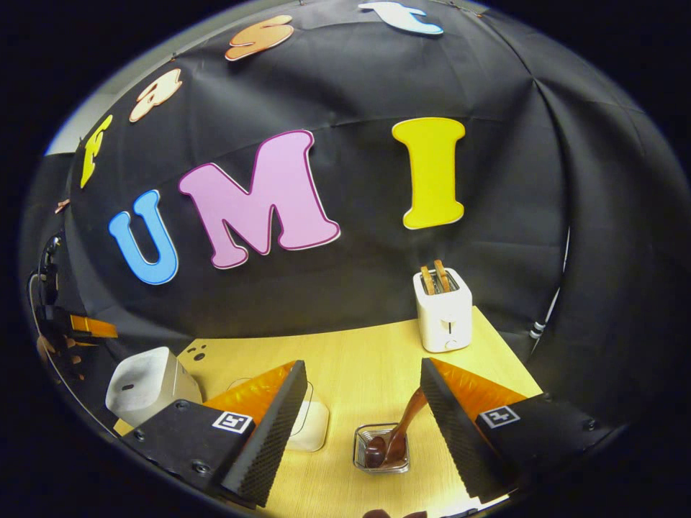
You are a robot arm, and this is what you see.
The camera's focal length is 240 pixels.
Operator: How far does the point at (459, 178) lie from the point of view of this shot? Use a full sentence.
Robot: In camera coordinates, the point at (459, 178) has a depth of 475 mm.
Operator: Check whether the distance from the camera to the point at (380, 170) is below 980 mm.
Robot: yes
Operator: What's the camera depth reading for the point at (463, 155)? Use a full sentence.
Robot: From the lens, the point at (463, 155) is about 440 mm away.
Operator: How far away from the viewer does the point at (260, 119) sit? Tell me briefly.
Robot: The depth at the point at (260, 119) is 410 mm.
Operator: At what distance from the camera does the point at (271, 251) appear? Use a full sentence.
Robot: The point at (271, 251) lies at roughly 558 mm from the camera.
